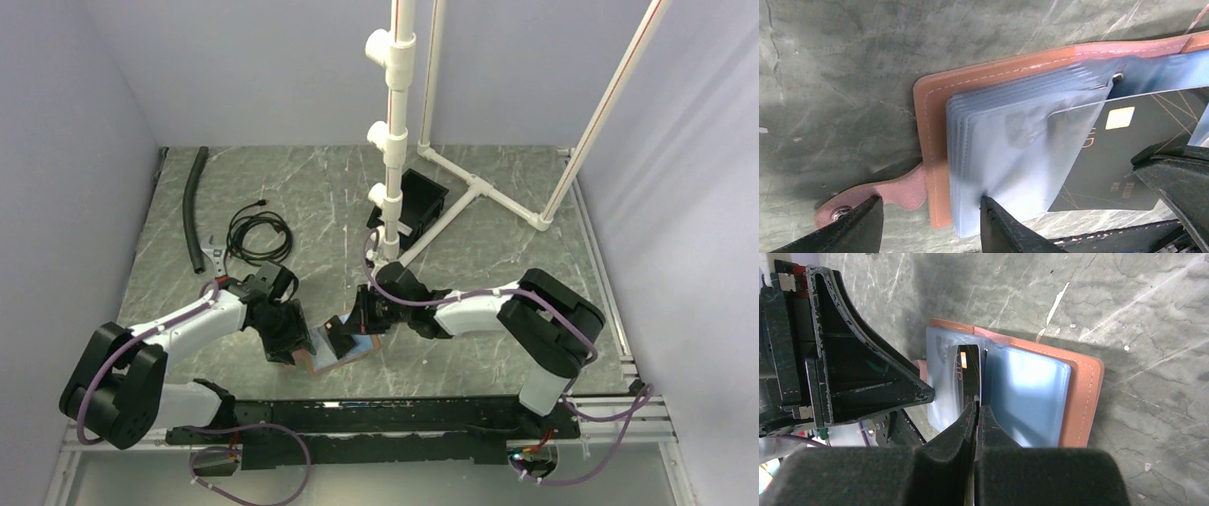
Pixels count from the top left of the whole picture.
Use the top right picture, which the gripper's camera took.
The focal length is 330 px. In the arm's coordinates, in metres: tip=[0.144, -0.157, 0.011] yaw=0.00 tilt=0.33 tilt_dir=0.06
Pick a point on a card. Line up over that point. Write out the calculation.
Card: pixel (1113, 154)
Going straight down, the gripper lands at: (926, 193)
Offset right in the picture: about 0.079 m
Offset up in the picture: about 0.021 m
Picture right, in the arm's axes = (cos(yaw), sin(yaw)) = (cos(0.00), sin(0.00)) = (1.000, 0.000)
Picture up, in the arm's axes = (-sin(yaw), cos(yaw)) = (0.000, 1.000)
Move = offset right * picture right + offset up * picture up = 0.079 * (1.000, 0.000) + 0.021 * (0.000, 1.000) = (0.079, 0.021) m
Target = tip + move = (0.144, -0.157) + (0.079, 0.021) = (0.223, -0.136) m
Length of the move = sqrt(0.079^2 + 0.021^2) = 0.082 m
Lined up before moving (within 0.02 m)? 0.082 >= 0.02, so no
